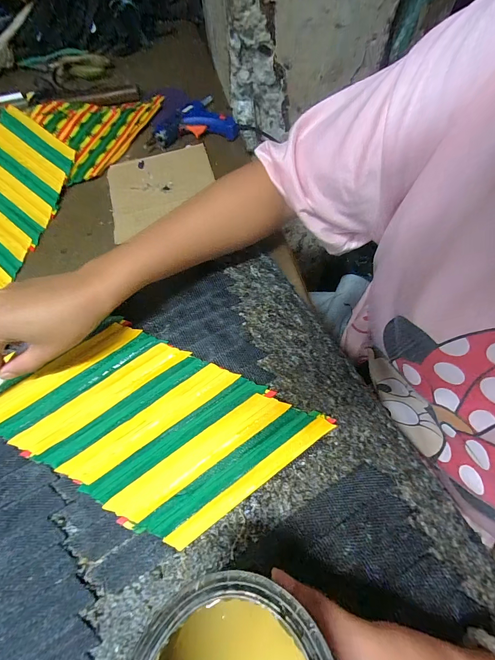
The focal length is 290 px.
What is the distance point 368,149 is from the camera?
21.0 centimetres

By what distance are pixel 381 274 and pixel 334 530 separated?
236 mm

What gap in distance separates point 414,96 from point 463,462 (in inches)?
11.33

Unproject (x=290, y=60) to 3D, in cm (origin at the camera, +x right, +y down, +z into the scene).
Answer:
(5.6, -35.1, 36.0)

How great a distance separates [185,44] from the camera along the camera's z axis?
615 millimetres

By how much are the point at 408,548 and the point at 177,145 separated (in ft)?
1.878

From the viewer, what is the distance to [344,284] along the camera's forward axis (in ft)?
1.496

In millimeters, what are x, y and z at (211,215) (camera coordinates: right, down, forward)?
(-34, -109, 268)

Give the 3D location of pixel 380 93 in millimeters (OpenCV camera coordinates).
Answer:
(94, -167, 194)

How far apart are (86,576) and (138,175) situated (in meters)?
0.476

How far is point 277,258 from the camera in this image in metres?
0.356

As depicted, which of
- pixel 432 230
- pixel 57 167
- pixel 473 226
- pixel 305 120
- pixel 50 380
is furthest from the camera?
pixel 57 167

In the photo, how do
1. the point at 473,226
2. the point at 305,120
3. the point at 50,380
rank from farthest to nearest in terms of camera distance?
the point at 50,380, the point at 305,120, the point at 473,226

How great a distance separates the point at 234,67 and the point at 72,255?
1.175 feet

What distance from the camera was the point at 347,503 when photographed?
0.248m

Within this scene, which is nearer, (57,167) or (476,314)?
(476,314)

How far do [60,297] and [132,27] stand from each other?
2.321ft

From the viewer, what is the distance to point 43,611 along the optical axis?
23.6 centimetres

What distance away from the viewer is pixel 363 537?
236 mm

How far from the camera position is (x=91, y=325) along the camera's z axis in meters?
0.251

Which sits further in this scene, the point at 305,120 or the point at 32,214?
the point at 32,214

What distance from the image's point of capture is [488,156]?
16.9cm

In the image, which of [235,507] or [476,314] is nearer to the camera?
[476,314]
